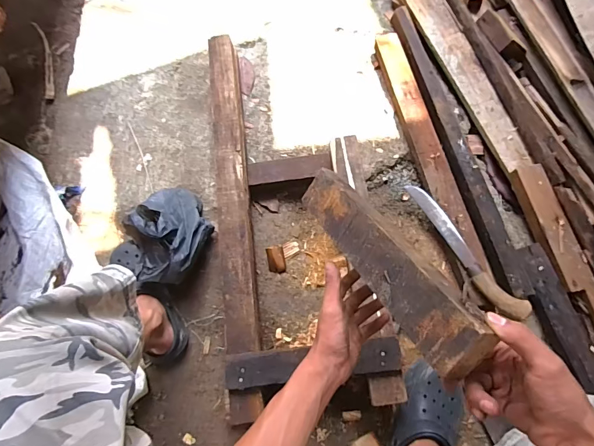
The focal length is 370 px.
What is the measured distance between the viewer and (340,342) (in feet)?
1.432

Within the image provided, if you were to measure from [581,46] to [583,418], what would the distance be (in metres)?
0.993

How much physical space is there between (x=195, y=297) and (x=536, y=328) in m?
0.757

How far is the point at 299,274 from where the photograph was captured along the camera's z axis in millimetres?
875

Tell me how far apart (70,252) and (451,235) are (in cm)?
88.3

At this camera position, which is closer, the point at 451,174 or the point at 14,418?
the point at 14,418

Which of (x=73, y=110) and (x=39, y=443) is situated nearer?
(x=39, y=443)

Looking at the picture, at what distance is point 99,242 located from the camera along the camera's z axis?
3.050 feet

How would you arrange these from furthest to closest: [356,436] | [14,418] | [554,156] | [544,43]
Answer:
[544,43] → [554,156] → [356,436] → [14,418]

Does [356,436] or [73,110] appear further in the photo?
[73,110]

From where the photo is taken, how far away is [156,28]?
115.4 centimetres

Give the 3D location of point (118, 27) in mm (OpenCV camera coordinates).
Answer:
(-548, -603, 1151)

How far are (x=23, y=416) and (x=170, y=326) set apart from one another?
1.576ft

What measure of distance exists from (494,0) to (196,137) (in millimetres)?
925

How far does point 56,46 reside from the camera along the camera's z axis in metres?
1.124

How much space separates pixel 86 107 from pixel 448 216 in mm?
1007

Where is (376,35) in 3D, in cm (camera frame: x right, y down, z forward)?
(22.6, -53.3, 106.1)

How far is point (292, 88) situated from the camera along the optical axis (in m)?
1.049

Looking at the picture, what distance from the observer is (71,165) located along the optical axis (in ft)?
3.235

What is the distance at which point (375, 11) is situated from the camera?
1.120 meters

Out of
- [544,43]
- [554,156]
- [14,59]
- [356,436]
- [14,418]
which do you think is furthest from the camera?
[14,59]

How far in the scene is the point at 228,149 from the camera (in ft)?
2.814

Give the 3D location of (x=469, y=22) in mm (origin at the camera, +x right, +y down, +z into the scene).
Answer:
(467, -543, 1013)
